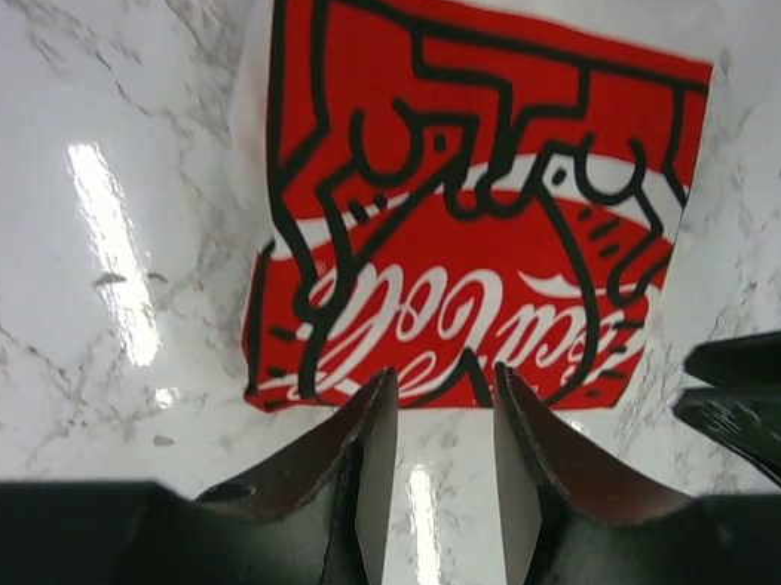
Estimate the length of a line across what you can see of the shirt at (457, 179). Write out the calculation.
Real size: about 23.2 cm
Edge pixels: (248, 179), (692, 179)
Size in the image = 692 - 248 = 444 px
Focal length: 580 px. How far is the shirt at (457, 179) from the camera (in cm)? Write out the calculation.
Depth = focal length * real size / size in the image = 580 * 23.2 / 444 = 30.3 cm
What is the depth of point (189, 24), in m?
0.244
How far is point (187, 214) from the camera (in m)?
0.270
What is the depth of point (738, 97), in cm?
35.8
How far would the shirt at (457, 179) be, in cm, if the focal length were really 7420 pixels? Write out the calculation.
Depth = focal length * real size / size in the image = 7420 * 23.2 / 444 = 387.7 cm
